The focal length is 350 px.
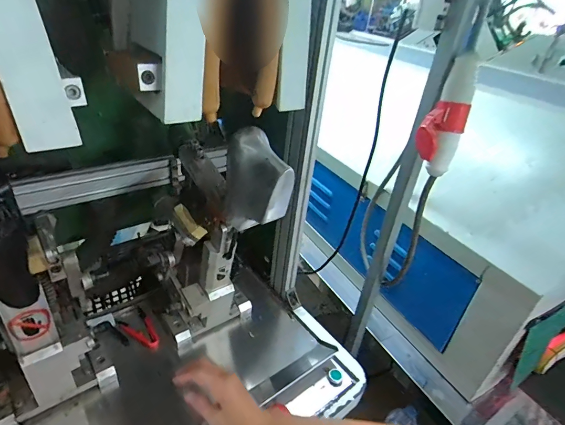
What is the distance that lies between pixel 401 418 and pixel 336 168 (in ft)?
2.45

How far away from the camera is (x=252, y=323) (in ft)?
2.69

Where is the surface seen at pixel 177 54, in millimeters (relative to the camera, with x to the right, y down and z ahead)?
(-108, -163, 361)

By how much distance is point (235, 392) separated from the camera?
18.88 inches

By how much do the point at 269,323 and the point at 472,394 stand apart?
493 millimetres

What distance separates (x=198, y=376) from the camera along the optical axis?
1.582 ft

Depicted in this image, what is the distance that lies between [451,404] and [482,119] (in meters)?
0.79

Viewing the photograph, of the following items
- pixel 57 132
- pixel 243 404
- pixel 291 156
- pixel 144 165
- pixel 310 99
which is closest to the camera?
pixel 57 132

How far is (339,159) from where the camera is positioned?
1033 millimetres

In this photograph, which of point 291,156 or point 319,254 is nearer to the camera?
point 291,156

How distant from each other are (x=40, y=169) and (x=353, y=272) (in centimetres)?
86.5

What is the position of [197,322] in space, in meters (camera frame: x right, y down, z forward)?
(-0.180, 0.233, 0.740)

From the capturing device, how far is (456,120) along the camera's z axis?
1.905 ft

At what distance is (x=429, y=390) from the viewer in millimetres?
841

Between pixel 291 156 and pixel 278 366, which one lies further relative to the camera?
pixel 278 366

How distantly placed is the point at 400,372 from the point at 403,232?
1.191 feet

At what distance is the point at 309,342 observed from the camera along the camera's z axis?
0.78 m

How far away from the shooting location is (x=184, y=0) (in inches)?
13.31

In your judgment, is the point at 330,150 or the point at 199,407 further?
the point at 330,150

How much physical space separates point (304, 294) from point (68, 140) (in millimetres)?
967

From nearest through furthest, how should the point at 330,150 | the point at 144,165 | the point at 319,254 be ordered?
1. the point at 144,165
2. the point at 330,150
3. the point at 319,254

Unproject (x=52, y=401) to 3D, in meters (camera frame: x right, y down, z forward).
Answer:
(-0.386, 0.317, 0.587)

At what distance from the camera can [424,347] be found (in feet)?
2.98
